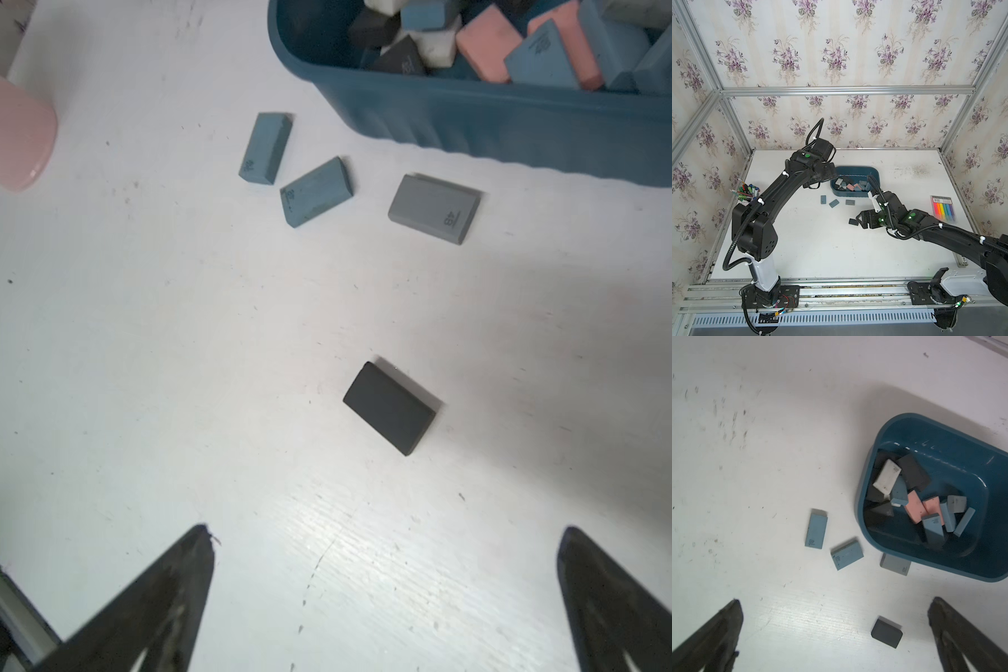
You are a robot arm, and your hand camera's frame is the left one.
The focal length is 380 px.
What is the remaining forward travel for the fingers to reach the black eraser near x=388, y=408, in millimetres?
95 millimetres.
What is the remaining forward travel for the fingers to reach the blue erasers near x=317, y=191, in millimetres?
182 millimetres.
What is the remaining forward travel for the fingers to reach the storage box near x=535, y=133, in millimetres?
115 millimetres.
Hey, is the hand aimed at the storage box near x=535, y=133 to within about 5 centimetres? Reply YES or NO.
NO.
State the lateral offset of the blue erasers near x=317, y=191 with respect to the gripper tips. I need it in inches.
1.5 inches to the left.
